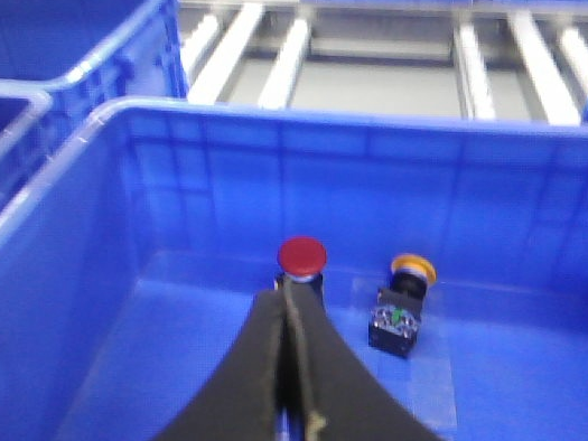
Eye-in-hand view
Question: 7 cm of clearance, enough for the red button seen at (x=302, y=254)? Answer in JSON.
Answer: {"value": true}

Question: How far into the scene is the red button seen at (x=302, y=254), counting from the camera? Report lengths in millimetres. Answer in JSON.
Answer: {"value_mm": 400}

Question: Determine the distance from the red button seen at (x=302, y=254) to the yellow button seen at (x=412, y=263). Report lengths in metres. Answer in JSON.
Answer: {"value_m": 0.098}

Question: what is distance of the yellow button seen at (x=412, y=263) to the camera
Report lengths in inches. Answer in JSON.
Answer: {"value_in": 17.3}

